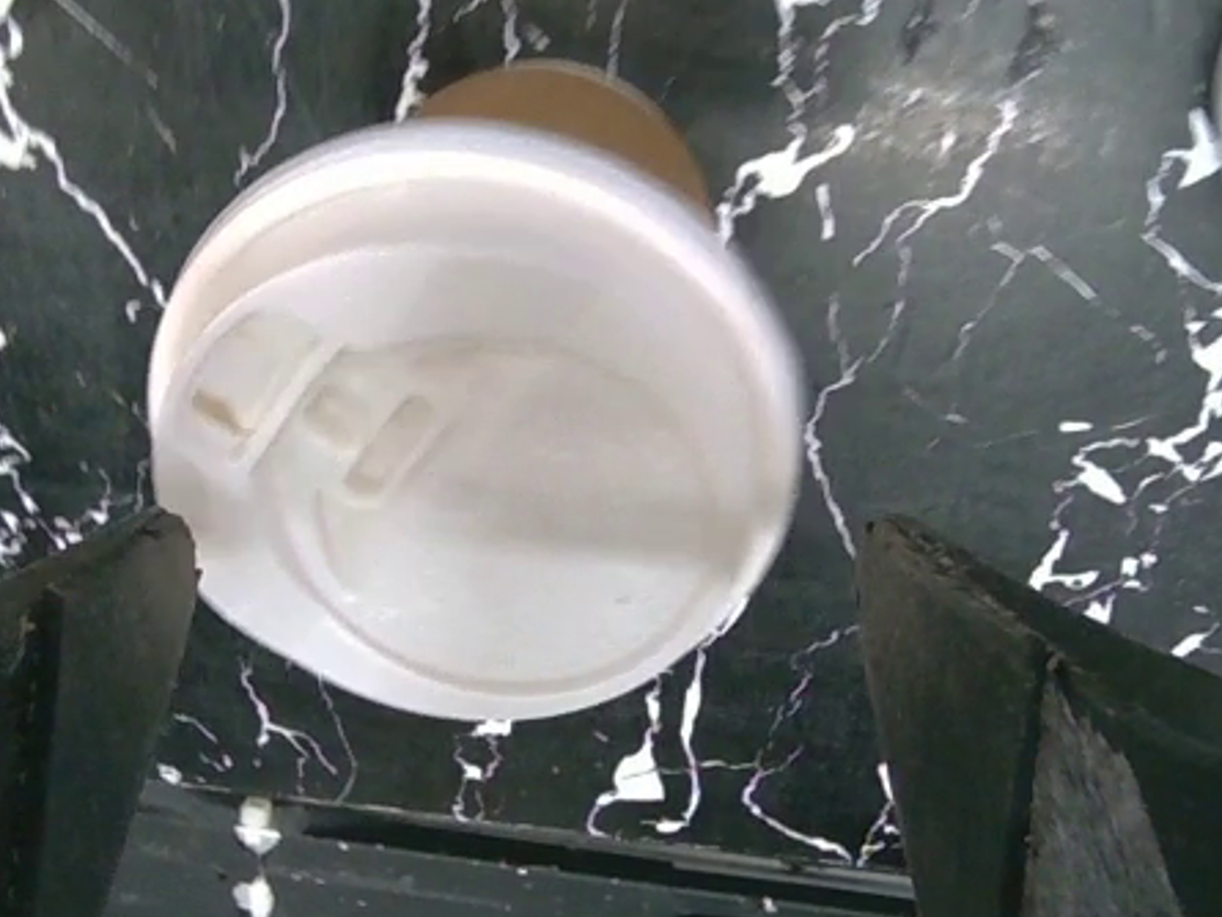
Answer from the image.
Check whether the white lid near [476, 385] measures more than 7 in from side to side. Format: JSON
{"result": false}
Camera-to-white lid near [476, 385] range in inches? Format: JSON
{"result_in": 5.5}
